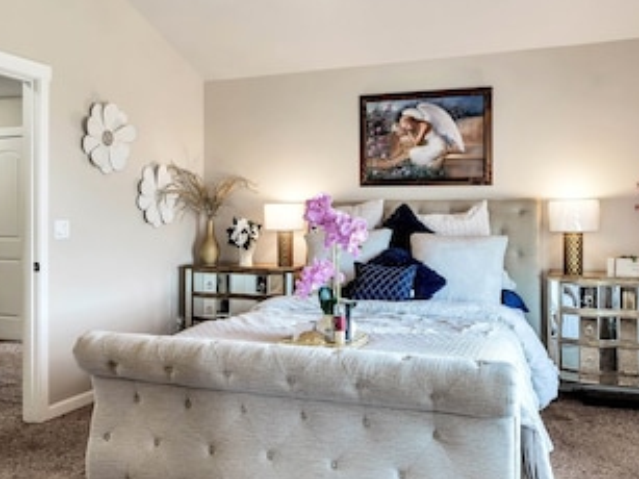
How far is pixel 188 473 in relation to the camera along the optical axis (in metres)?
2.44

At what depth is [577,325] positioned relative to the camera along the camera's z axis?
4113 mm

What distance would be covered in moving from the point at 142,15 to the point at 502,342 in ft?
11.2

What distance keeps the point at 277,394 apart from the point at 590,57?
3406mm

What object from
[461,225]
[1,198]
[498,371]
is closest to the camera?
[498,371]

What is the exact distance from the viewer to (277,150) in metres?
5.15

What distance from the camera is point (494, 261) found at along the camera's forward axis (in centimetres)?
395

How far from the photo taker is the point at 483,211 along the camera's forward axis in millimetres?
4420

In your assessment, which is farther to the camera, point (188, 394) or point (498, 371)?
point (188, 394)

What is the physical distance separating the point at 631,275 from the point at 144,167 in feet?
11.3

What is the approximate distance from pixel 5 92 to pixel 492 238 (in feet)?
15.4

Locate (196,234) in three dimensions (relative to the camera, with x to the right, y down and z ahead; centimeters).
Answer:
(-102, -5, 530)

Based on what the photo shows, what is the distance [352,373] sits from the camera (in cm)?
213

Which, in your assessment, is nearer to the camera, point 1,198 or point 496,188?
point 496,188

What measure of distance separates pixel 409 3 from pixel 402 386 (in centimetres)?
294

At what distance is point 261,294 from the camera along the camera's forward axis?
188 inches

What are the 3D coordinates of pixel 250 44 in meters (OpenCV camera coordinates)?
(-0.53, -1.51, 4.79)

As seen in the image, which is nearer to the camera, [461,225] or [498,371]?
[498,371]

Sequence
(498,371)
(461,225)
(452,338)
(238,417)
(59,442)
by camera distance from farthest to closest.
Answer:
1. (461,225)
2. (59,442)
3. (452,338)
4. (238,417)
5. (498,371)

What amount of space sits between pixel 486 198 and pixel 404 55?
1.24 m

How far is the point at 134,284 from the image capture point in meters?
4.57

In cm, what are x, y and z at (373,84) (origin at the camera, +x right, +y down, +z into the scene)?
(43, -121, 483)

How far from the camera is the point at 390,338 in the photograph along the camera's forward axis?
2.96 metres
